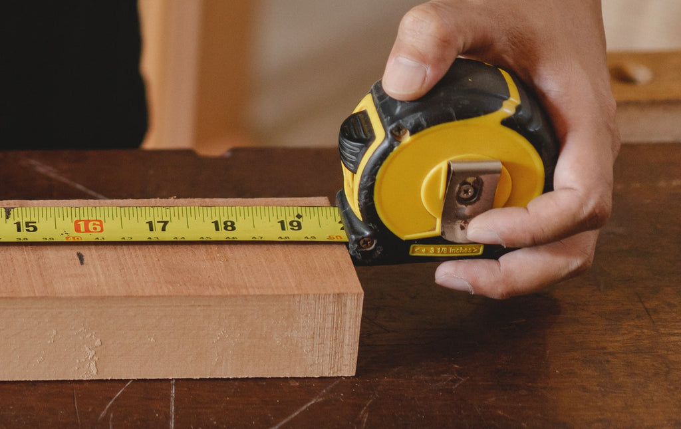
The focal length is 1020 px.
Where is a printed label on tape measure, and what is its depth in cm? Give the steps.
Location: (446, 250)
Endpoints: (409, 250), (484, 249)
Apparent size = √((484 − 409)² + (250 − 249)²) = 75 px
Actual size ≈ 2.8 cm
Depth = focal length × actual size / apparent size = 1020 × 2.8 / 75 = 38.1 cm
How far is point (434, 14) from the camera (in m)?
0.349
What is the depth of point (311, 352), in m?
0.363
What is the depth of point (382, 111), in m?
0.356
